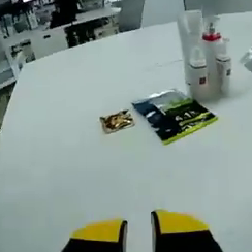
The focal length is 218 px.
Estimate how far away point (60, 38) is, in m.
2.22
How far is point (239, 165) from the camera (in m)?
0.29
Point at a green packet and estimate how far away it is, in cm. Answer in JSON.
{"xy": [177, 115], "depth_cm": 41.0}
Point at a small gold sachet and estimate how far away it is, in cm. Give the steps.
Pixel: (117, 120)
Endpoints: (101, 126), (132, 117)
Size in the image = sqrt((132 - 101)^2 + (126 - 117)^2) = 32 px
Real size ≈ 6.4 cm
Depth = focal length * real size / size in the image = 218 * 6.4 / 32 = 43.6 cm
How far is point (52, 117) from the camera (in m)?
0.49
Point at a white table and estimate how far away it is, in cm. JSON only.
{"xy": [115, 175], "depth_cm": 31.6}
